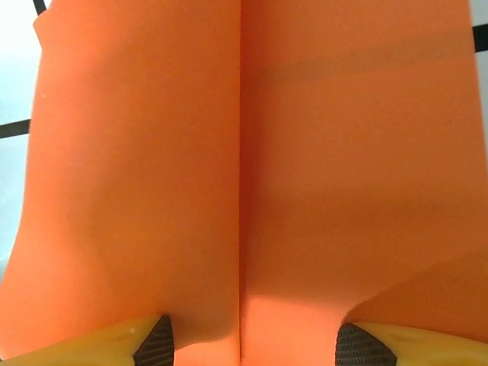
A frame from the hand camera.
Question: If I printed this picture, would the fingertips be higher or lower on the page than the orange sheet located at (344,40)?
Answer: lower

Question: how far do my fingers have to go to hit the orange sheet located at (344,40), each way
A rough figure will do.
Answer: right: 1 centimetre, up: 6 centimetres, forward: 0 centimetres

